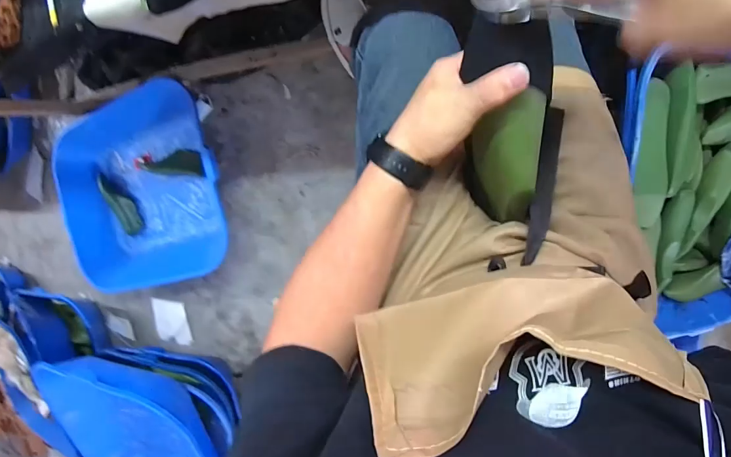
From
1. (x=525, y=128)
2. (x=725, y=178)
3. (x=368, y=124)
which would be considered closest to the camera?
(x=525, y=128)

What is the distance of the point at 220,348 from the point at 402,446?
115.3cm

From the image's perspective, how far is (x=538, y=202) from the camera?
0.362m

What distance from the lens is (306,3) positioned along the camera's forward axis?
2.739 ft

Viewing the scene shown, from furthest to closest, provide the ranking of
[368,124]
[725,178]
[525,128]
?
[725,178] > [368,124] > [525,128]

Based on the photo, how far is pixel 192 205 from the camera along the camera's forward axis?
112.6 cm

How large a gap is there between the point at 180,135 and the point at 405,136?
0.890m

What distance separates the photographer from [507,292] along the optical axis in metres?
0.287

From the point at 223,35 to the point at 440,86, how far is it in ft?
2.672

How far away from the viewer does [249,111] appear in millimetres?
1023

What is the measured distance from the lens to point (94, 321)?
123.1 cm

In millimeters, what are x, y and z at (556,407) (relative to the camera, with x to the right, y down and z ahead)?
(118, 115, 216)

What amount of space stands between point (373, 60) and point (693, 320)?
783 mm

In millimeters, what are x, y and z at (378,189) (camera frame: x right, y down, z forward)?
(11, -33, 341)

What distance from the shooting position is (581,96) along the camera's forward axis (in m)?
0.368

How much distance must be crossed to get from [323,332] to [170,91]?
36.95 inches

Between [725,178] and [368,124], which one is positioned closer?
[368,124]

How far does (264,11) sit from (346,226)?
0.770m

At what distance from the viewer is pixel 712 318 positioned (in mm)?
604

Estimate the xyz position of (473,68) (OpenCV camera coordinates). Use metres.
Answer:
(0.087, -0.126, 0.296)

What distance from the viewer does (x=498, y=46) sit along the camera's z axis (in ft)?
0.886

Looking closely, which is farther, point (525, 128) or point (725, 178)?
point (725, 178)
